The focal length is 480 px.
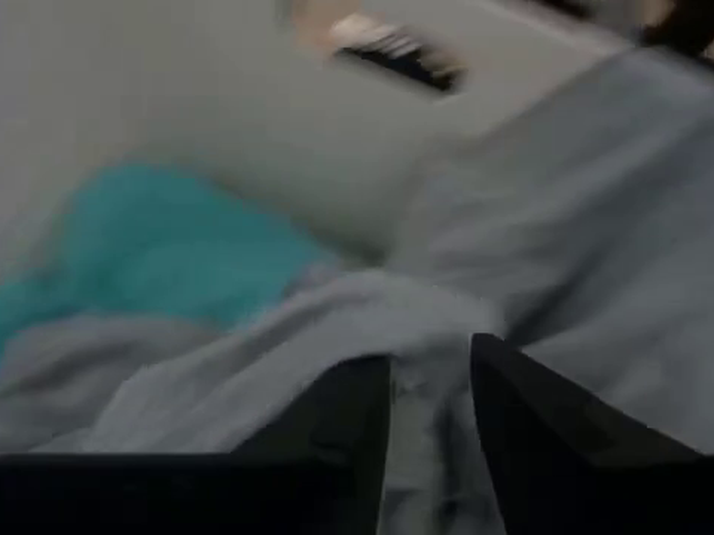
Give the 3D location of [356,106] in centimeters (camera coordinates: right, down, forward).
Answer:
(0.0, -7.9, 23.7)

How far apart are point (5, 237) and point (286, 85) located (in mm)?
155

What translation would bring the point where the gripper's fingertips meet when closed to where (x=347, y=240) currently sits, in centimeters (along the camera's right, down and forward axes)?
(-2.3, -4.0, 22.5)

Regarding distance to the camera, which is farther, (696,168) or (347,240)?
(347,240)

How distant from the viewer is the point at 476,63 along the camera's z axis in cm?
19.6

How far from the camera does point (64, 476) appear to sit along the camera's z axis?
3.7cm

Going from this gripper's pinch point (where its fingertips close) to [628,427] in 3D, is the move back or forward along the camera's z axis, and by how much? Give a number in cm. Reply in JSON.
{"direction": "back", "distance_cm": 4.6}

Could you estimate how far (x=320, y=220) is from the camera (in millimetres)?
329

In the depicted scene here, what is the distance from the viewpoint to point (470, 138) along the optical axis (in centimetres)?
22.5

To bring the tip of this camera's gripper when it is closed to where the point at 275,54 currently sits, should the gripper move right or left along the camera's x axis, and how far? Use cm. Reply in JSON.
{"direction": "left", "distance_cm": 5.5}

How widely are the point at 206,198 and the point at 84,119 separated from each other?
72 millimetres

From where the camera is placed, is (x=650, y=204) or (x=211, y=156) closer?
(x=650, y=204)

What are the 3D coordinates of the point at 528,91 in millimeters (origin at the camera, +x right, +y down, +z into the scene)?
(71, -73, 196)

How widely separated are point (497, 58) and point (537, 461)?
6.64 inches

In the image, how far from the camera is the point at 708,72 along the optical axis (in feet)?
1.521

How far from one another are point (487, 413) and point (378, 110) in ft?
0.587

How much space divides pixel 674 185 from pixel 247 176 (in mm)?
241

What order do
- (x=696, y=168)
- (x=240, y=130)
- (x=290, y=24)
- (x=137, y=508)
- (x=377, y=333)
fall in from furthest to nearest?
(x=240, y=130) → (x=290, y=24) → (x=696, y=168) → (x=377, y=333) → (x=137, y=508)

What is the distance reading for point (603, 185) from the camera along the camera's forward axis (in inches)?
6.80

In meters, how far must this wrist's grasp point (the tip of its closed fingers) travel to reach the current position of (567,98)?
0.134

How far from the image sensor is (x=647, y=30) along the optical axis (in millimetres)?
454

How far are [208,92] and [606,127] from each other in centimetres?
20.0

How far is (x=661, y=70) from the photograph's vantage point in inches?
6.49

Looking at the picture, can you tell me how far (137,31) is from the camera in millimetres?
246

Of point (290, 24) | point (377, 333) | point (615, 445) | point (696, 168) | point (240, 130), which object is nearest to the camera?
point (615, 445)

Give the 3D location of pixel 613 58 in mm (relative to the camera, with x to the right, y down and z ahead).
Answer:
(95, -77, 172)
